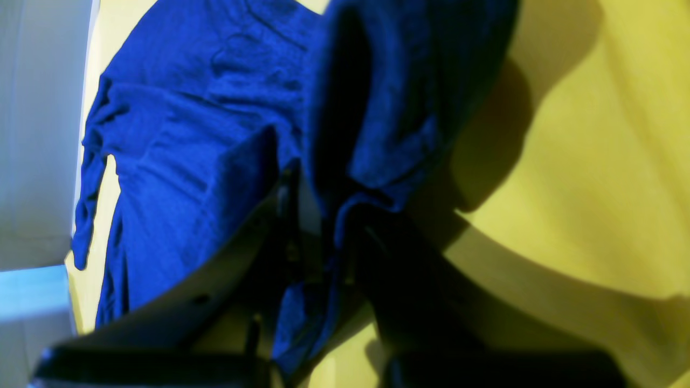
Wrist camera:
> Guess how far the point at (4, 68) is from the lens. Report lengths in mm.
roughly 432mm
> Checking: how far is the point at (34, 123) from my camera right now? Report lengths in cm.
roughly 48cm
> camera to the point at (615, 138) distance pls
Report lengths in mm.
roughly 78mm
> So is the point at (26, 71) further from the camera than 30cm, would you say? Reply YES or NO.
YES
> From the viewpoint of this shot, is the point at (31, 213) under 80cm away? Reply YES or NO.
YES
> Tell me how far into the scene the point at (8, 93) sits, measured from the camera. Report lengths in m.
roughly 0.45m
